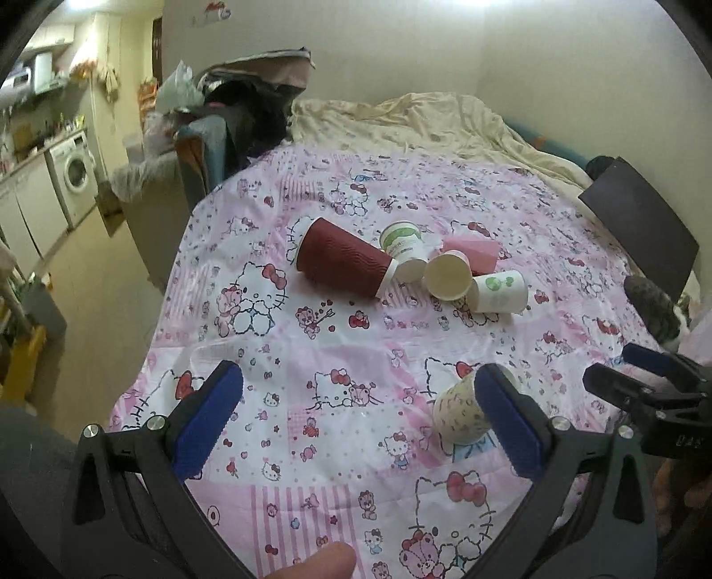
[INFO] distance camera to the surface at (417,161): 89 cm
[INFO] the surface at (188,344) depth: 30 cm
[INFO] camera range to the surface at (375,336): 34 cm
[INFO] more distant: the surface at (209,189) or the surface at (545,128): The surface at (545,128)
